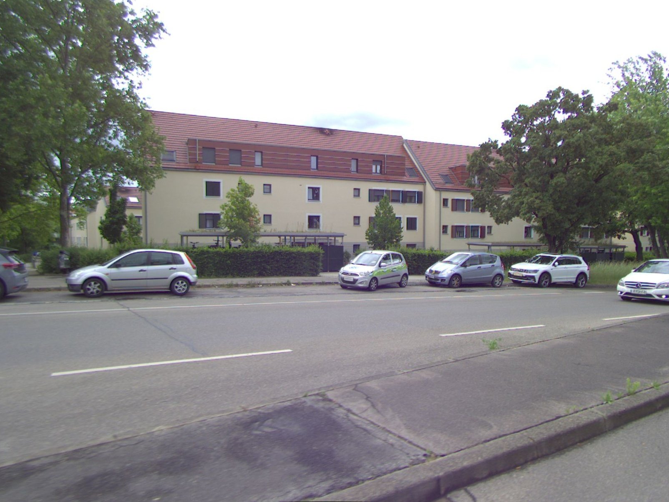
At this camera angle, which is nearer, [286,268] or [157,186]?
[286,268]

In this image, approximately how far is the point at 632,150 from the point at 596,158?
1578 millimetres

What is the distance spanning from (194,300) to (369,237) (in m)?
24.8

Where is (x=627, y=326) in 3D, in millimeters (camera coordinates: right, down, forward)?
(5676, 1399, 8027)

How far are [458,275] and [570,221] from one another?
1285cm

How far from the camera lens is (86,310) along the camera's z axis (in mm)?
9448

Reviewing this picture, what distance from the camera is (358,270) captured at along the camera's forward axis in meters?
16.3

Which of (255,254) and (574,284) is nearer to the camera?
(574,284)

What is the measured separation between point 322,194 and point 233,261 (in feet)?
65.6

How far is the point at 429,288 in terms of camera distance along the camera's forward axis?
16.2 m

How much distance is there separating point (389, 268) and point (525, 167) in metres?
13.0

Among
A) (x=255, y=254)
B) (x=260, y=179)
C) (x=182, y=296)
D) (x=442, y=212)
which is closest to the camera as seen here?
(x=182, y=296)

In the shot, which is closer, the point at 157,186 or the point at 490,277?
the point at 490,277

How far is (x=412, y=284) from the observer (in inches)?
706

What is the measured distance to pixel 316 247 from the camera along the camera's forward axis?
1001 inches

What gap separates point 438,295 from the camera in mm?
13861

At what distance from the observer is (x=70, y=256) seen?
798 inches

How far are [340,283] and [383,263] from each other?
1949mm

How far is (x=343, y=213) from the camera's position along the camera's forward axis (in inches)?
1669

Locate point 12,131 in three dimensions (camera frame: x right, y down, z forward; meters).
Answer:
(-14.90, -5.29, 18.90)

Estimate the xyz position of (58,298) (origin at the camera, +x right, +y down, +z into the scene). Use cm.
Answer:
(-781, 129, 1155)

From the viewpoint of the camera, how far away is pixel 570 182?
2661 centimetres

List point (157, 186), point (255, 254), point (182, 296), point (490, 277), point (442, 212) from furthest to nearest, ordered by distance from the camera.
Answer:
1. point (442, 212)
2. point (157, 186)
3. point (255, 254)
4. point (490, 277)
5. point (182, 296)
